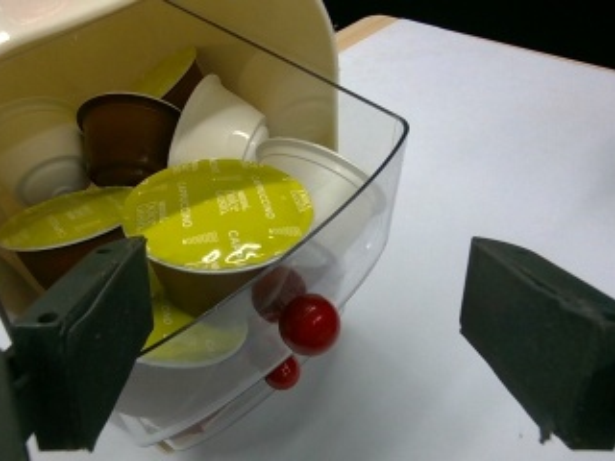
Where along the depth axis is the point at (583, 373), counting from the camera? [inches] approx. 2.7 inches
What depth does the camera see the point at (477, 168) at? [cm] approx. 34.8 centimeters
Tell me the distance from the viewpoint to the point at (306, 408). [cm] approx. 23.3 centimeters
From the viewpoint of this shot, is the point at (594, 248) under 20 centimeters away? no
